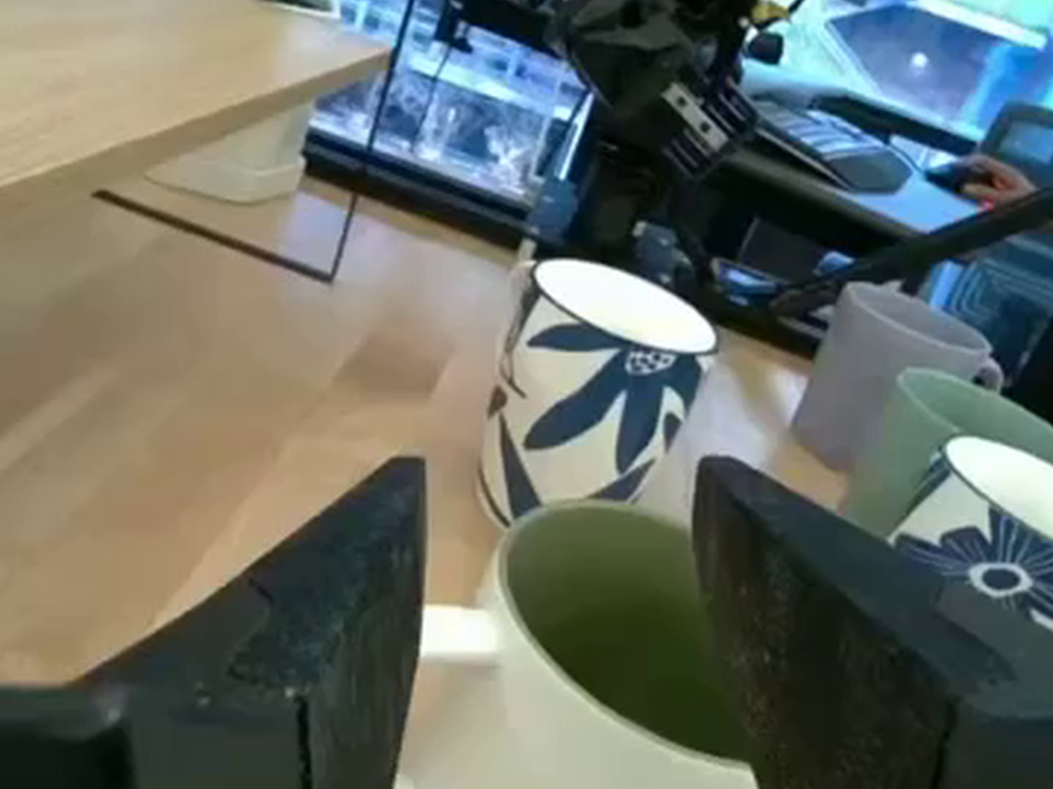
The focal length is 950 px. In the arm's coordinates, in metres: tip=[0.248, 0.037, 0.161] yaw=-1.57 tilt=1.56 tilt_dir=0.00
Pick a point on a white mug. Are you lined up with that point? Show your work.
White mug: pixel (1010, 526)
Going straight down, the gripper lands: below the image
Error right in the image: about 0.203 m
Error up in the image: about 0.183 m
Image right, in the arm's axes = (cos(yaw), sin(yaw)) = (cos(-1.57), sin(-1.57)) = (0.001, -1.000)
Image up, in the arm's axes = (-sin(yaw), cos(yaw)) = (1.000, 0.001)
Move = error right * image right + error up * image up = 0.203 * (0.001, -1.000) + 0.183 * (1.000, 0.001) = (0.183, -0.203) m
New position = tip + move = (0.248, 0.037) + (0.183, -0.203) = (0.431, -0.166) m
Distance to move = sqrt(0.183^2 + (-0.203)^2) = 0.273 m
Lined up (within 0.02 m)? 0.273 >= 0.02, so no
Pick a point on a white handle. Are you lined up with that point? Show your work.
White handle: pixel (456, 626)
Going straight down, the gripper lands: below the image
Error right in the image: about 0.015 m
Error up in the image: about 0.089 m
Image right, in the arm's axes = (cos(yaw), sin(yaw)) = (cos(-1.57), sin(-1.57)) = (0.001, -1.000)
Image up, in the arm's axes = (-sin(yaw), cos(yaw)) = (1.000, 0.001)
Move = error right * image right + error up * image up = 0.015 * (0.001, -1.000) + 0.089 * (1.000, 0.001) = (0.089, -0.015) m
New position = tip + move = (0.248, 0.037) + (0.089, -0.015) = (0.337, 0.022) m
Distance to move = sqrt(0.089^2 + (-0.015)^2) = 0.090 m
Lined up (within 0.02 m)? 0.090 >= 0.02, so no
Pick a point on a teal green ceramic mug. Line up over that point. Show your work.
Teal green ceramic mug: pixel (901, 450)
Going straight down, the gripper lands: below the image
Error right in the image: about 0.230 m
Error up in the image: about 0.298 m
Image right, in the arm's axes = (cos(yaw), sin(yaw)) = (cos(-1.57), sin(-1.57)) = (0.001, -1.000)
Image up, in the arm's axes = (-sin(yaw), cos(yaw)) = (1.000, 0.001)
Move = error right * image right + error up * image up = 0.230 * (0.001, -1.000) + 0.298 * (1.000, 0.001) = (0.298, -0.230) m
New position = tip + move = (0.248, 0.037) + (0.298, -0.230) = (0.546, -0.193) m
Distance to move = sqrt(0.298^2 + (-0.230)^2) = 0.376 m
Already lined up (within 0.02 m)? 0.376 >= 0.02, so no
